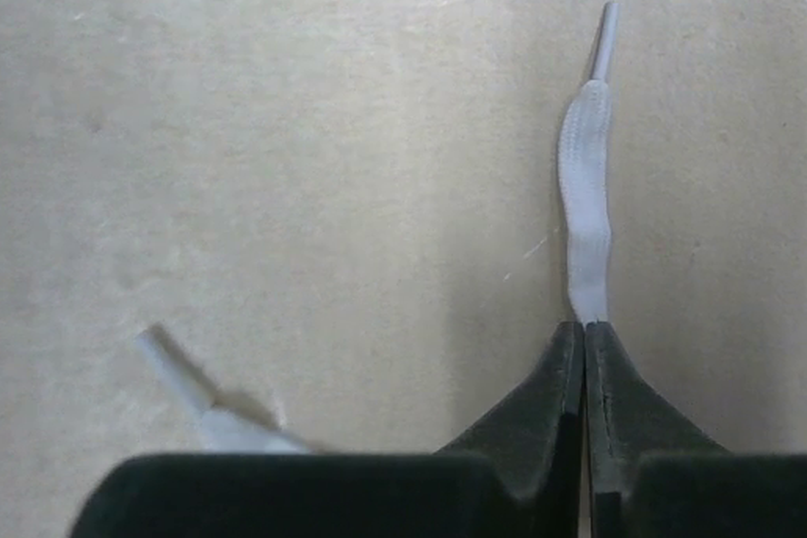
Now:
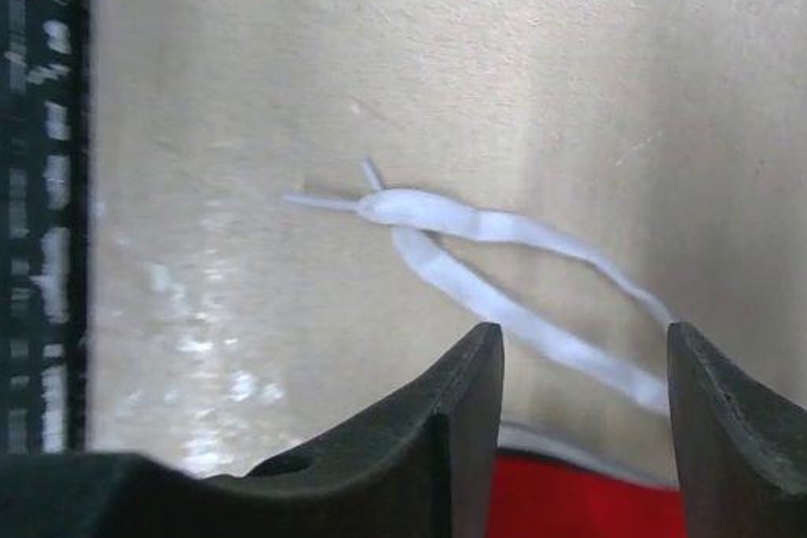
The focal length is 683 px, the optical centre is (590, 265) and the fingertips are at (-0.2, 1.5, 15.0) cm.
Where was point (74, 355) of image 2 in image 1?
out of view
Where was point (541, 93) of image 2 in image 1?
[385, 204]
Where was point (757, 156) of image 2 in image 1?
[690, 237]
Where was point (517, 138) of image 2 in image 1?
[365, 269]
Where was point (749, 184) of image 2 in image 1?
[684, 274]
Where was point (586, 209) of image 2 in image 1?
[475, 345]
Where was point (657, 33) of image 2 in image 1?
[532, 100]
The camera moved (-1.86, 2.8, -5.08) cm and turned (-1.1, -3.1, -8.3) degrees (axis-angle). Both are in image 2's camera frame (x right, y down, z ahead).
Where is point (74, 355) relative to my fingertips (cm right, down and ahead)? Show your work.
In image 1: out of view, so can't triangulate
Depth ≈ 18.2 cm
Right of the camera ≈ -14.0 cm
Down from the camera ≈ 2.4 cm
From the fingertips = (right, down, depth) - fingertips = (-14.0, 2.4, 18.2) - (-0.2, 1.5, 15.0) = (-13.8, 0.9, 3.2) cm
Between the fingers? no
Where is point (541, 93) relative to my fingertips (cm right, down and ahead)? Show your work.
In image 1: (385, 204)
Lens distortion: small
With the camera's turn undone = (385, 204) rotated by (1.1, 3.1, 8.3) degrees = (436, 166)
Disparity in x = 436 - 541 = -105 px
Pixels from centre = 436 - 590 = -154 px
Depth = (focal length · move right - pixels from centre · move ahead) / disparity = (683 · (-1.86) - (-154) · (-5.08)) / (-105) = (-1270.38 - 782.32) / (-105) = -2052.7 / (-105) = 19.5 cm
Right of the camera = (x - centre x) · depth / focal length = (541 - 590) · 19.5 / 683 = -1.4 cm
Down from the camera = (y - centre y) · depth / focal length = (93 - 265) · 19.5 / 683 = -4.9 cm
From the fingertips = (right, down, depth) - fingertips = (-1.4, -4.9, 19.5) - (-0.2, 1.5, 15.0) = (-1.2, -6.4, 4.5) cm
Between the fingers? no
